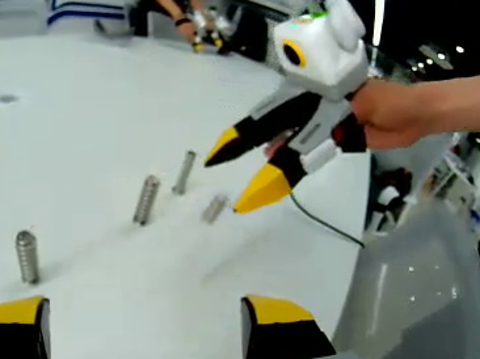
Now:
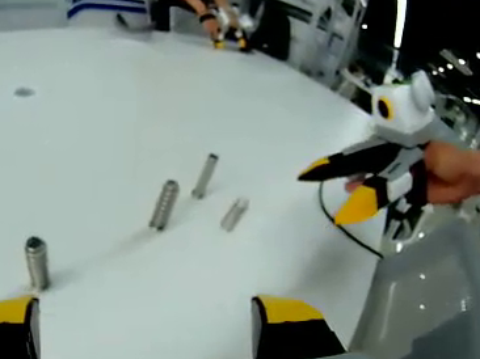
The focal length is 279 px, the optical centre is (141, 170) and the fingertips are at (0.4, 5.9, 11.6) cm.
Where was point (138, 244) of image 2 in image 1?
[123, 239]
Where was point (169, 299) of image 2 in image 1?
[156, 291]
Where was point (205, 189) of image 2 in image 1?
[185, 185]
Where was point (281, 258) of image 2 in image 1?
[263, 252]
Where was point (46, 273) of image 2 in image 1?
[36, 267]
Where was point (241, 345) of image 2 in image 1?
[230, 340]
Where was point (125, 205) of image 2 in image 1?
[108, 201]
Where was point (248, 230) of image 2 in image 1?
[229, 223]
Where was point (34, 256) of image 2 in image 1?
[25, 249]
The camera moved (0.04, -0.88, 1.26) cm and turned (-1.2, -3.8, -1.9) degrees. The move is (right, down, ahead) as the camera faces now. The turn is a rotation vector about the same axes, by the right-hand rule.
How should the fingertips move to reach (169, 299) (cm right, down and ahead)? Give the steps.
Same point in image 1: (156, 291)
Lens distortion: too large to triangulate
Depth ≈ 21.6 cm
Right of the camera ≈ 2.4 cm
Down from the camera ≈ 10.9 cm
From the fingertips = (right, down, depth) − fingertips = (2.4, 10.9, 21.6) − (0.4, 5.9, 11.6) = (2.0, 5.0, 10.0) cm
Between the fingers? no
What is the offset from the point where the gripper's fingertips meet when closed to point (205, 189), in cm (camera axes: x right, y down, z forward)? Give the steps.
Same point in image 1: (185, 185)
Lens distortion: small
With the camera's turn undone = (185, 185) rotated by (1.2, 3.8, 1.9) degrees = (204, 181)
Shift in y = 181 − 189 = -8 px, too small to triangulate
Depth ≈ 32.0 cm
Right of the camera = (x − centre x) × depth / focal length = (205 − 141) × 32.0 / 279 = 7.3 cm
Down from the camera = (y − centre y) × depth / focal length = (189 − 170) × 32.0 / 279 = 2.2 cm
From the fingertips = (right, down, depth) − fingertips = (7.3, 2.2, 32.0) − (0.4, 5.9, 11.6) = (6.9, -3.7, 20.4) cm
Between the fingers? no
